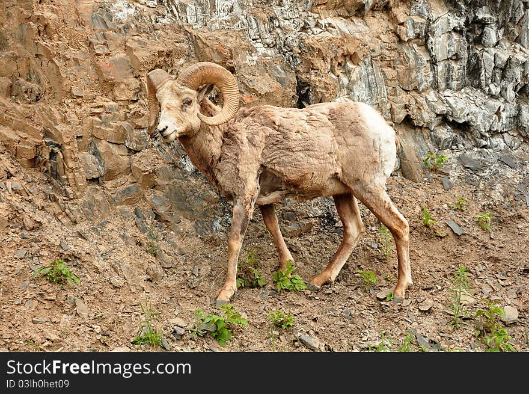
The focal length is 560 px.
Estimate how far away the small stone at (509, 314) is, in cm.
833.6
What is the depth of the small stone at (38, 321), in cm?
706.2
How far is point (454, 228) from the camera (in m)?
10.383
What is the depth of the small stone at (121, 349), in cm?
688.5
